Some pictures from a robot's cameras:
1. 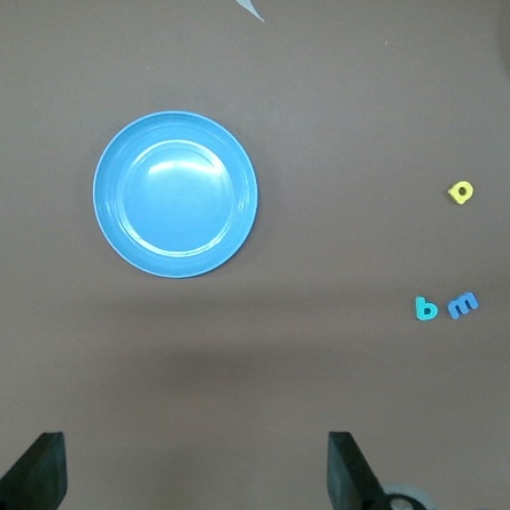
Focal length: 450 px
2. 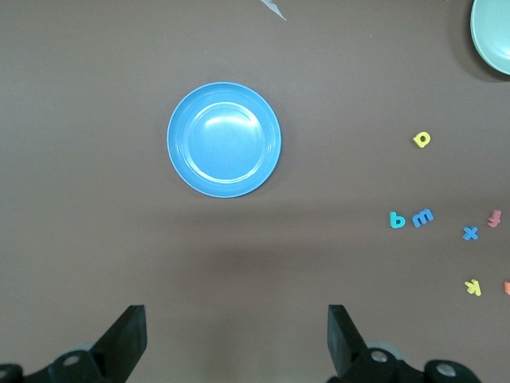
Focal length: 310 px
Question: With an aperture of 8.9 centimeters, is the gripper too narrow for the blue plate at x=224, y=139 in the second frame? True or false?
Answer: True

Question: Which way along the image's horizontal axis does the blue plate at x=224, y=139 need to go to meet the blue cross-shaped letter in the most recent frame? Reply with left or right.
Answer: right

